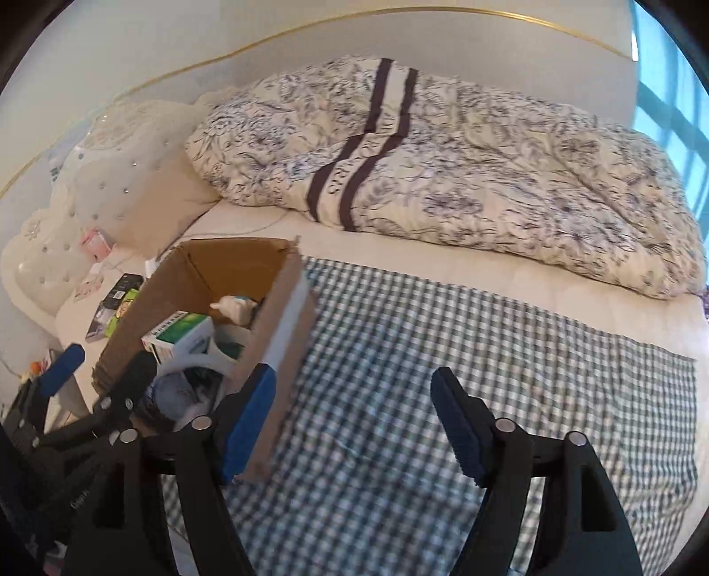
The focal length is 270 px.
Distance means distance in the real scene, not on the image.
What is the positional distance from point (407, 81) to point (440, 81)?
118 millimetres

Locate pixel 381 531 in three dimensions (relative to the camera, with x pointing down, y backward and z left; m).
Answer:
(0.252, -0.214, -0.029)

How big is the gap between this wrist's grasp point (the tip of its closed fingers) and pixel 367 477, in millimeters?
210

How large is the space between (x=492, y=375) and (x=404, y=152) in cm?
55.3

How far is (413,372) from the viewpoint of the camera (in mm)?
342

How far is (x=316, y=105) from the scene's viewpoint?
66.8 centimetres

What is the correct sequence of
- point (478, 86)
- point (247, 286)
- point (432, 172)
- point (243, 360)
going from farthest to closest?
point (478, 86), point (432, 172), point (247, 286), point (243, 360)

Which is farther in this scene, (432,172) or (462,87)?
(462,87)

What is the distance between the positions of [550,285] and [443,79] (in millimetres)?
747

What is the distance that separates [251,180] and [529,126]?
77.7cm

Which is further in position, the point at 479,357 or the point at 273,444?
the point at 479,357

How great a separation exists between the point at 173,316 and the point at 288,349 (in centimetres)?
21.2

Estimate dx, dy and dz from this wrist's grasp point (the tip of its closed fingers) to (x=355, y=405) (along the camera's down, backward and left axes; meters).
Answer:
(0.096, -0.190, 0.000)

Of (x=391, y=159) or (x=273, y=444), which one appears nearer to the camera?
(x=273, y=444)

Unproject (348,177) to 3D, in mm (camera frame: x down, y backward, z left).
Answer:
(-272, -576, 14)

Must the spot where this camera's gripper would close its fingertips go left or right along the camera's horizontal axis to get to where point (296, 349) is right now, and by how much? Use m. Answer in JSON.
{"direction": "left", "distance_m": 0.073}

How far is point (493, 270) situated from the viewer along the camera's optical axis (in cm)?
44.0

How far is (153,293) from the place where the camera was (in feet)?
1.08

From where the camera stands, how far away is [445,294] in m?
0.41

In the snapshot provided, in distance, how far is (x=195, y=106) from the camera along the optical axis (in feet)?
3.14

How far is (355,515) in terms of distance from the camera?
9.10 inches

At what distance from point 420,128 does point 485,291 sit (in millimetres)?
541

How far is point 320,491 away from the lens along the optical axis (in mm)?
253

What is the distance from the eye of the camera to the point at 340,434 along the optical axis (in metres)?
0.30

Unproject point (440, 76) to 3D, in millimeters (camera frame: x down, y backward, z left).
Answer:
(-747, -666, -291)

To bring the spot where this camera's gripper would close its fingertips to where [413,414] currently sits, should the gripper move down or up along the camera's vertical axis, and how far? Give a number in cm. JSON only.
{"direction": "down", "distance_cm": 10.4}

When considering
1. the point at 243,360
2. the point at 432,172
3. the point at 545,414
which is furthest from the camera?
the point at 432,172
